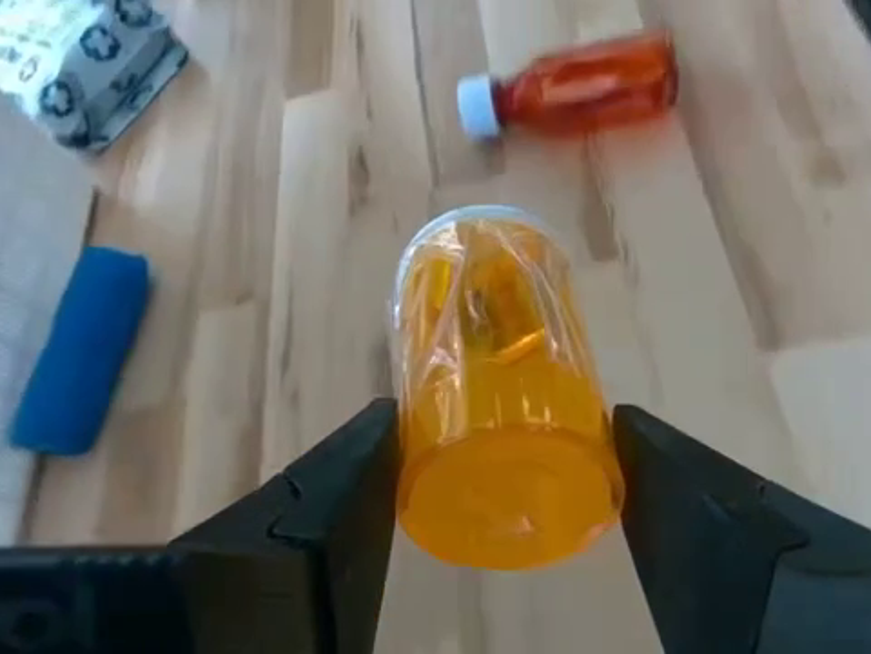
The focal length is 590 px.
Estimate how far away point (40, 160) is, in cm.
34.7
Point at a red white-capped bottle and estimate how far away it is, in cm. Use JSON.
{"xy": [576, 86], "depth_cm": 28.9}
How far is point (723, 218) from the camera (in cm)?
26.3
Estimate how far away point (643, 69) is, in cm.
28.0
